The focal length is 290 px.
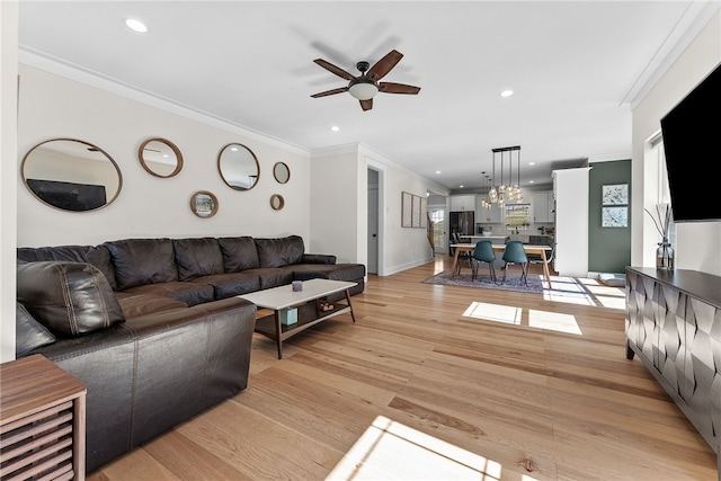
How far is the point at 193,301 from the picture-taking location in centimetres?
280

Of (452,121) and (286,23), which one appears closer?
(286,23)

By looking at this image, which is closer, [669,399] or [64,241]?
[669,399]

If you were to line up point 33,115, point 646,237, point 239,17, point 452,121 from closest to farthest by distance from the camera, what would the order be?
1. point 239,17
2. point 33,115
3. point 646,237
4. point 452,121

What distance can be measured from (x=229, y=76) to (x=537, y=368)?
12.3 ft

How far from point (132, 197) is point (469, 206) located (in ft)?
30.8

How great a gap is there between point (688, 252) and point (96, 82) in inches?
211

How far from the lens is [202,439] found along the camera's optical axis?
4.56 ft

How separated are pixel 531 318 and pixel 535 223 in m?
7.04

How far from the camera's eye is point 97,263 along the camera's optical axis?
8.66 ft

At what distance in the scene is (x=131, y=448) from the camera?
49.8 inches

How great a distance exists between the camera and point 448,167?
706 cm

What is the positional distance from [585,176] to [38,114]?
801cm

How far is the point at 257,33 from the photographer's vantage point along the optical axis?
2.26 metres

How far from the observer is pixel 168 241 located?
329 cm

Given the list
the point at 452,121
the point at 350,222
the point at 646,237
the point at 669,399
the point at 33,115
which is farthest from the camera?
the point at 350,222

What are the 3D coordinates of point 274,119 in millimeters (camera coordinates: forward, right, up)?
(4055, -1203, 1682)

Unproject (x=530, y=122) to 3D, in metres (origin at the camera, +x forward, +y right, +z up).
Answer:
(4.12, 2.40, 1.68)

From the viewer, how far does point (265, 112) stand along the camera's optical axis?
3785 mm

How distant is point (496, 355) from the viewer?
2.32 meters

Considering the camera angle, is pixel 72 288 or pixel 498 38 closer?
pixel 72 288

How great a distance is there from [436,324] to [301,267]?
82.3 inches

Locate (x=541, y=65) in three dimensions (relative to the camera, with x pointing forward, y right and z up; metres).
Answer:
(2.69, 1.67, 1.62)
